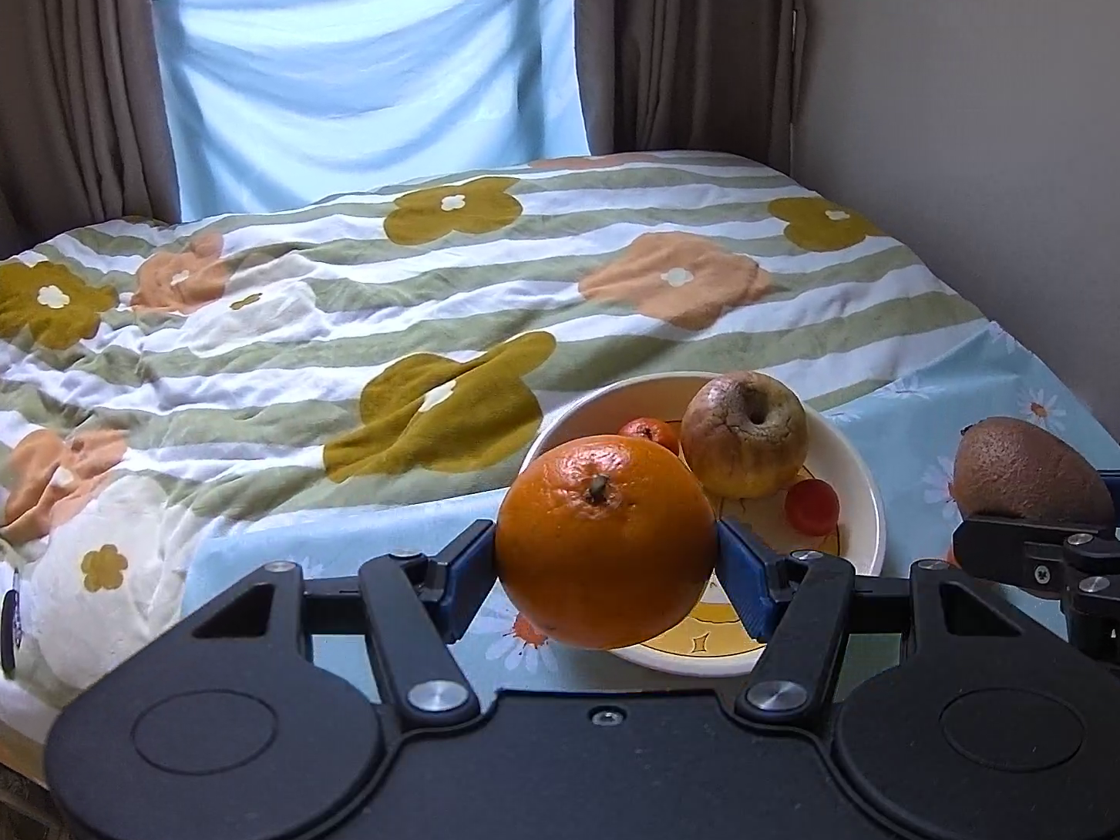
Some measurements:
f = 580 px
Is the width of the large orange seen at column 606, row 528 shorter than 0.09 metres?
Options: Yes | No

Yes

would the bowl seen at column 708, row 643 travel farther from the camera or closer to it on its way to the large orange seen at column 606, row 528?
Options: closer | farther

closer

